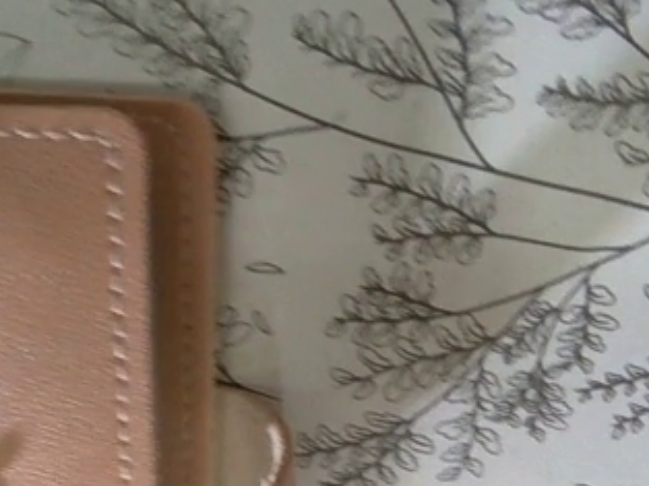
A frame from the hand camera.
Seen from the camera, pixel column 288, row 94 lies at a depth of 10.4 centimeters.
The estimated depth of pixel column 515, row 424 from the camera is 11.6 centimeters.
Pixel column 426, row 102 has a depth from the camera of 10.4 centimeters.
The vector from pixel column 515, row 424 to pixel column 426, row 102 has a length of 4.8 centimeters.
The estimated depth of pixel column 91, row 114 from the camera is 9.1 centimeters.
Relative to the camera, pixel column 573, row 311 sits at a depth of 11.0 centimeters.
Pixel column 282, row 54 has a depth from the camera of 10.3 centimeters.
